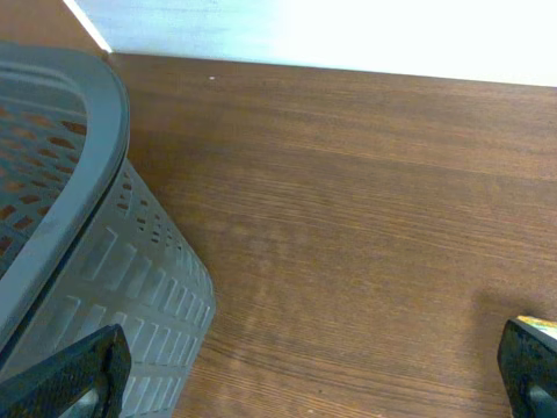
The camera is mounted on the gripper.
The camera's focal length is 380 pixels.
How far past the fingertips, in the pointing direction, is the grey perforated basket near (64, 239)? about 2.2 in
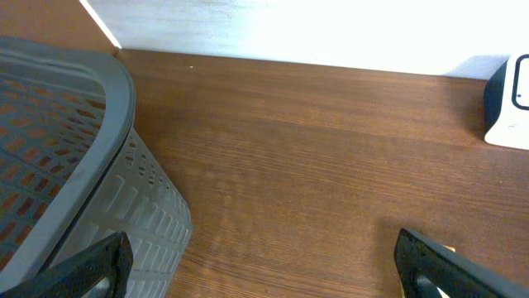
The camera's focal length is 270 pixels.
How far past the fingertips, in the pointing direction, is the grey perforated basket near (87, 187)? about 2.1 in
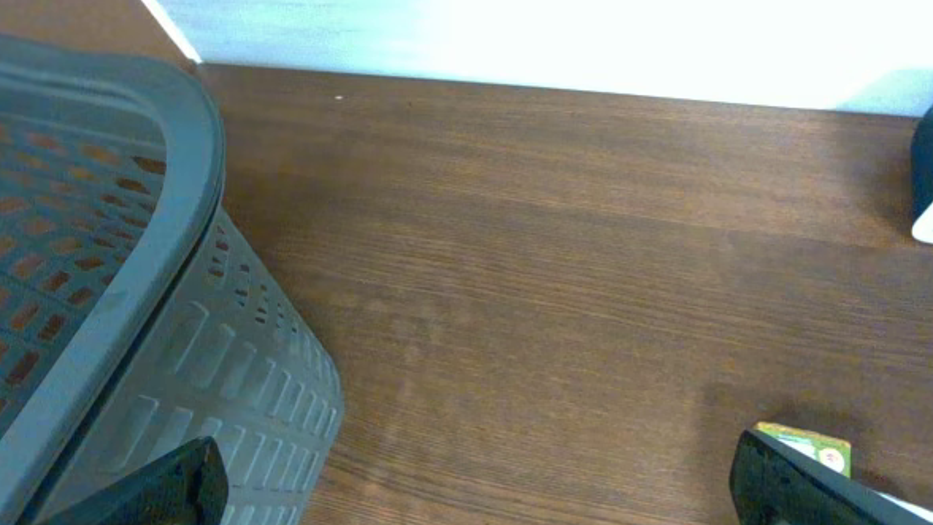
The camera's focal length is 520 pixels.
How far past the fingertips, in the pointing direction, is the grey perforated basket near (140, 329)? about 2.2 in
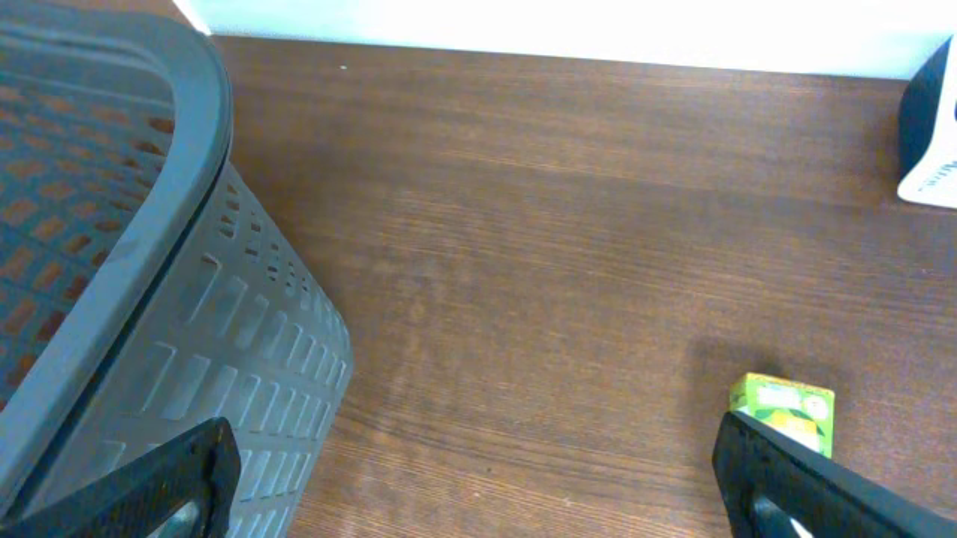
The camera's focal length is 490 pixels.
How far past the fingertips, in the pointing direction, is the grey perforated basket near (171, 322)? about 3.0 in
